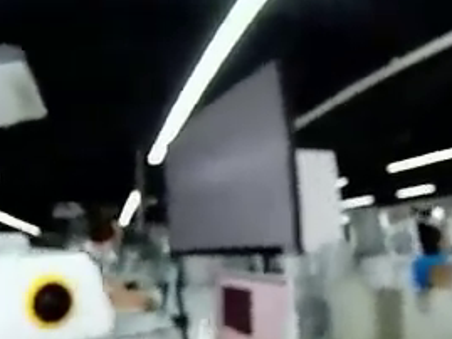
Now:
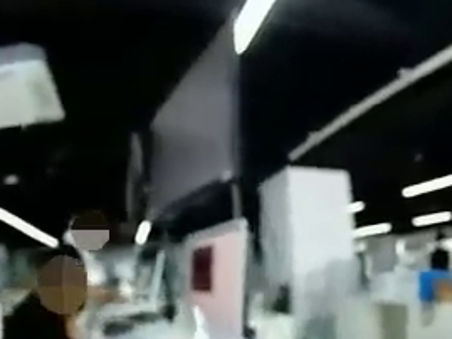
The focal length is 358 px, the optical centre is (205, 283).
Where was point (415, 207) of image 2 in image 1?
[399, 181]
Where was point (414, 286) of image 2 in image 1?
[408, 272]
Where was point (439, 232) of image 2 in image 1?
[423, 204]
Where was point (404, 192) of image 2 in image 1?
[388, 167]
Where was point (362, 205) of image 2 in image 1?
[346, 180]
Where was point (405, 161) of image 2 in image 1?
[392, 140]
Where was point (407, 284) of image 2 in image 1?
[401, 269]
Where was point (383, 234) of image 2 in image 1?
[367, 206]
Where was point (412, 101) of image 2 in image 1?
[402, 86]
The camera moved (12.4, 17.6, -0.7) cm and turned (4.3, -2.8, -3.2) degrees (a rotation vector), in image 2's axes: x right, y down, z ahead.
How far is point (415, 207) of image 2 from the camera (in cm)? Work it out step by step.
Same point in image 1: (399, 181)
Lens distortion: too large to triangulate
Depth ≈ 455.7 cm
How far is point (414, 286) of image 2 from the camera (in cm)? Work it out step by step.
Same point in image 1: (408, 272)
Lens distortion: too large to triangulate
Depth ≈ 266.3 cm
